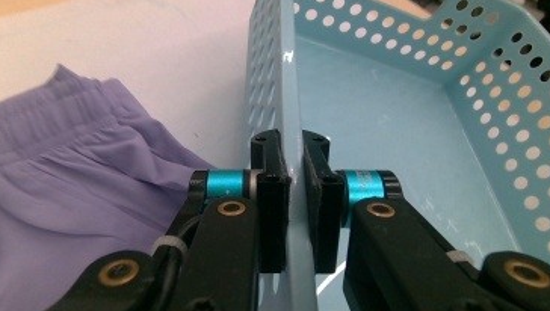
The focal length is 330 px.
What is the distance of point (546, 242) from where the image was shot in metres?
0.216

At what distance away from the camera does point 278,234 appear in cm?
8.3

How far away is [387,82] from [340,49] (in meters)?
0.051

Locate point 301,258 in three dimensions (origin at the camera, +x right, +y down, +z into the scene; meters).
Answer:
(0.006, 0.026, 0.082)

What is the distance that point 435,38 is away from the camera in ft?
0.923

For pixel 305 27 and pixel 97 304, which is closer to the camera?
pixel 97 304

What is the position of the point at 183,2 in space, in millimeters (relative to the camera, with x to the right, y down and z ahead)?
(-93, -155, 326)

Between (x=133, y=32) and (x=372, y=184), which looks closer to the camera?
(x=372, y=184)

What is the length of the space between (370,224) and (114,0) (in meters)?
0.335

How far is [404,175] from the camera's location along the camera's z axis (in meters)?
0.242

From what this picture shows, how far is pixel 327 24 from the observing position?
0.914 ft

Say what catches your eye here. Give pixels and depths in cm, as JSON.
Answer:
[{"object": "basket", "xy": [393, 118], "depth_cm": 27.3}]

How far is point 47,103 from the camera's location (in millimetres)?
185

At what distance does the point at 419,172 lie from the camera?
0.250 metres

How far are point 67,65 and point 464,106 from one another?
334 mm

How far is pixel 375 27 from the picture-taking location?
0.280m

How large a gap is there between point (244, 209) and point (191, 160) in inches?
5.47

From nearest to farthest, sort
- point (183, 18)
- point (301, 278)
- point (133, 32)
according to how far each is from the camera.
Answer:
point (301, 278) → point (133, 32) → point (183, 18)
